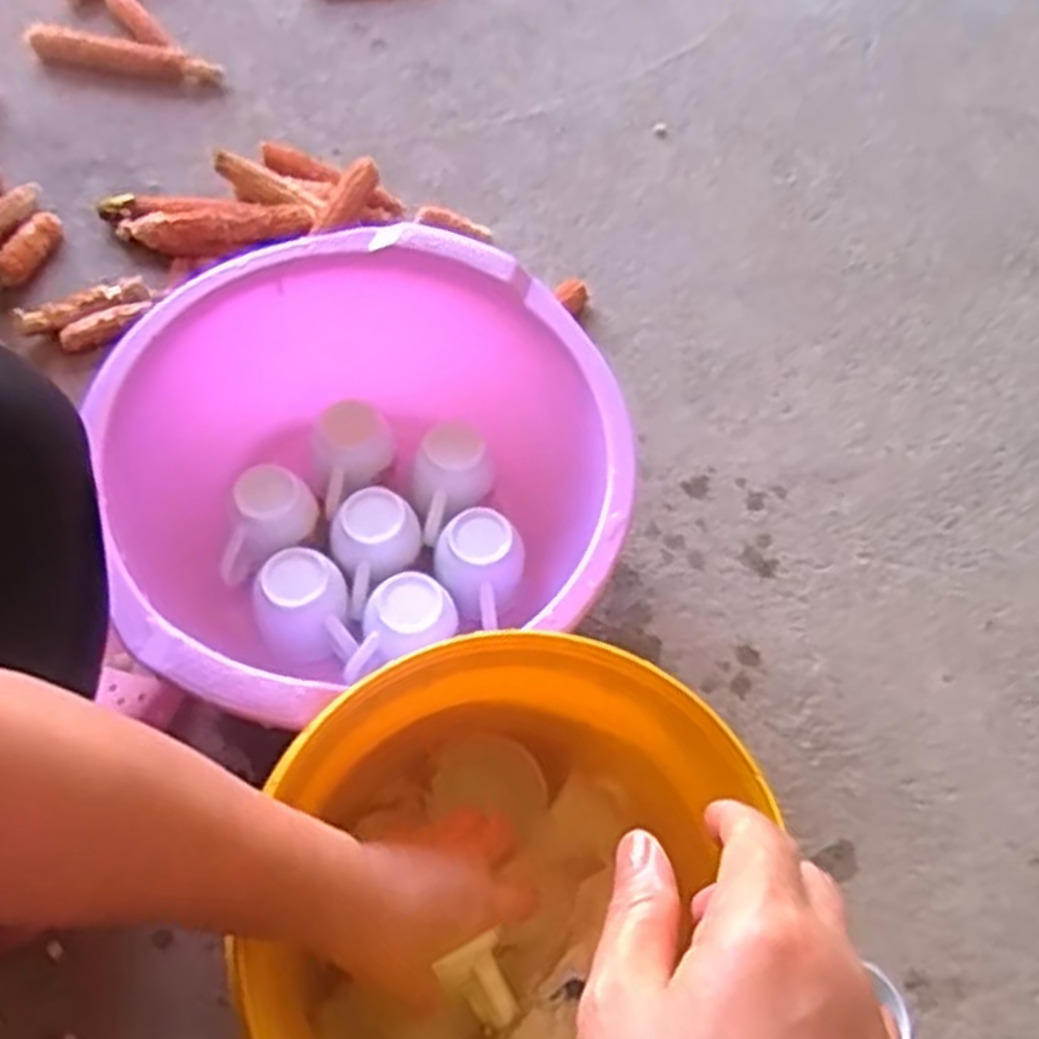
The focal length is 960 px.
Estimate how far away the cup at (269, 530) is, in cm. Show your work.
Opposite edges: (249, 468), (248, 579)
Actual span ≈ 8.6 cm
Apparent span = √((249 − 248)² + (579 − 468)²) = 111 px
Depth = focal length × actual span / apparent span = 960 × 8.6 / 111 = 74.4 cm
